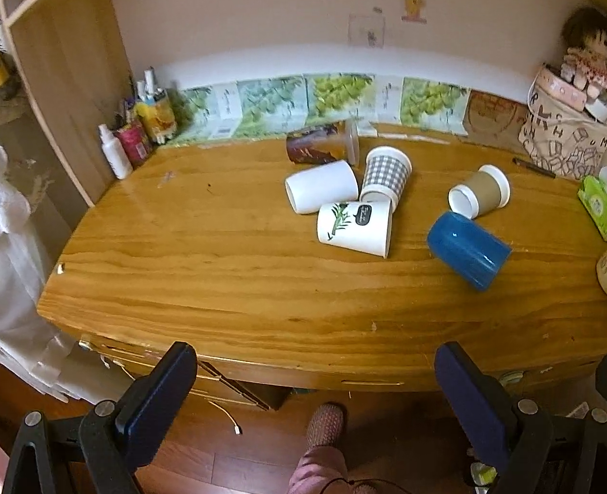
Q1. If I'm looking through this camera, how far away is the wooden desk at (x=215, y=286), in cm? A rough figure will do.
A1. 36 cm

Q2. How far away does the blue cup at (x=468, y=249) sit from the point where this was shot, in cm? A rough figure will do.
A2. 31 cm

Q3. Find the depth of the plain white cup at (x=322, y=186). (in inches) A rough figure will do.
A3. 16 in

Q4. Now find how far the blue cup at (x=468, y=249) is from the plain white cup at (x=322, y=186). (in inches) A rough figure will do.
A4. 8 in

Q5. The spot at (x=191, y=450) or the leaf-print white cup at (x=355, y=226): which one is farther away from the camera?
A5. the spot at (x=191, y=450)

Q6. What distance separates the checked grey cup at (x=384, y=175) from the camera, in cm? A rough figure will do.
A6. 39 cm

